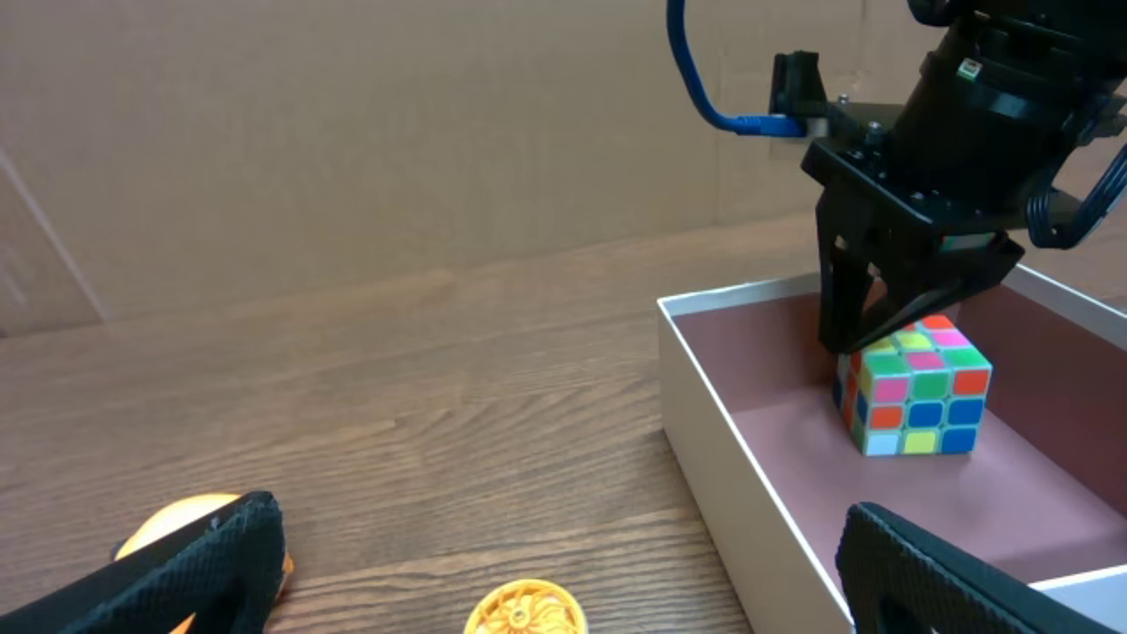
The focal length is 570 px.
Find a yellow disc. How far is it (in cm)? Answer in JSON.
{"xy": [530, 606], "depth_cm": 23.9}
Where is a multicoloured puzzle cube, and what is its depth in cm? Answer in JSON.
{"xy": [913, 381], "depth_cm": 28.7}
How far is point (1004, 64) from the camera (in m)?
0.189
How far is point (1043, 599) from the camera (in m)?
0.063
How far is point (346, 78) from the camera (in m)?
0.508
